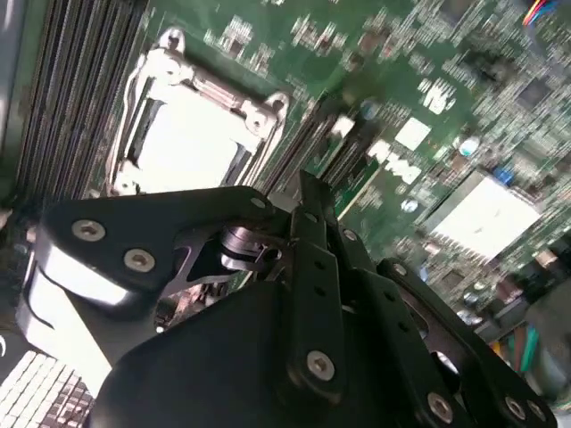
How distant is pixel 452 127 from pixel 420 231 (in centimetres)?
6.4

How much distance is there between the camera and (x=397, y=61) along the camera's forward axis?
0.535 feet

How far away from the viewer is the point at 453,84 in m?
0.167

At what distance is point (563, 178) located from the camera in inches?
7.49

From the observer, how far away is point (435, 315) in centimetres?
10.7

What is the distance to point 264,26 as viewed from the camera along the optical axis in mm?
157

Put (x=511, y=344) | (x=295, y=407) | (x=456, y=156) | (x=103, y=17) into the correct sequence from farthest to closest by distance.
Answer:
(x=511, y=344)
(x=456, y=156)
(x=103, y=17)
(x=295, y=407)

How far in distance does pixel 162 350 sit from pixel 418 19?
164 millimetres

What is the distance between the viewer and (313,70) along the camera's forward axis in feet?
0.546

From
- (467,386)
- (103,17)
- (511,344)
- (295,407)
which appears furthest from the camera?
(511,344)

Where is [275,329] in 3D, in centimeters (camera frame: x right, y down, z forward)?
(-0.2, 2.6, 7.8)

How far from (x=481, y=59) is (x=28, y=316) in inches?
7.66

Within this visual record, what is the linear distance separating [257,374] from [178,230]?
4.1cm

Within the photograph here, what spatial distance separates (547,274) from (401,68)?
15.8cm

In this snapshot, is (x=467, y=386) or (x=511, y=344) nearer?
(x=467, y=386)

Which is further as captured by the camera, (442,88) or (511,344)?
(511,344)

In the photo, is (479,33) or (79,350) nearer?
(79,350)

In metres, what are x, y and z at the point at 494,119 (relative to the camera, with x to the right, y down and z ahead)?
(0.105, -0.046, 0.175)

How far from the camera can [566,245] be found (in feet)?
0.684

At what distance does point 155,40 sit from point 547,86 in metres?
0.185

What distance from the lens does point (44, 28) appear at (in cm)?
15.9

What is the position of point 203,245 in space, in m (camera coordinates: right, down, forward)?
(-0.025, 0.011, 0.109)

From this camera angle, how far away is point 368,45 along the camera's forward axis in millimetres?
160
